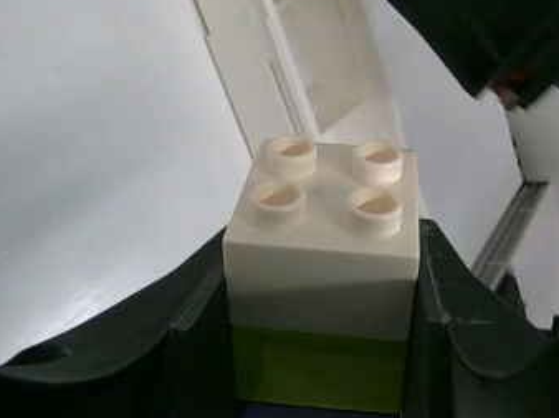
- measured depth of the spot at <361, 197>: 11.9 cm
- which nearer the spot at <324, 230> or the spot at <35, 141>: The spot at <324, 230>
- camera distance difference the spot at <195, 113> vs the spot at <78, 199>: 6.0 cm
